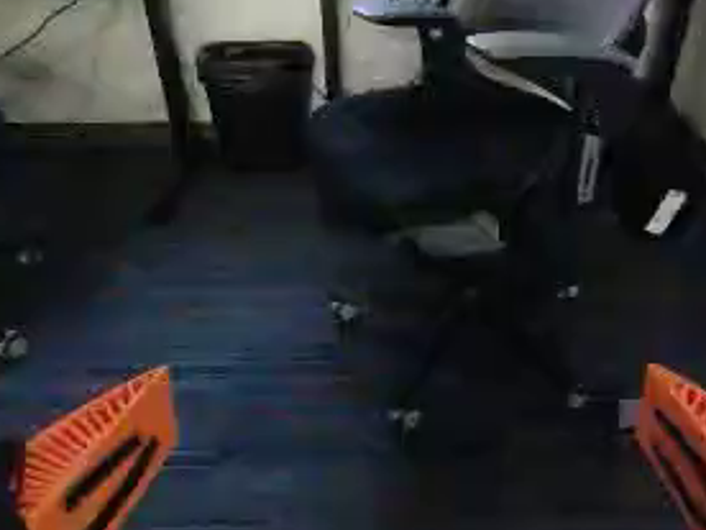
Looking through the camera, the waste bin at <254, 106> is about 2.1 m away.
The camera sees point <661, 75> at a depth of 2.0 m.
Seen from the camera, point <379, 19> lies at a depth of 1.2 m.
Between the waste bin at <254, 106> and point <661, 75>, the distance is 1.4 m.
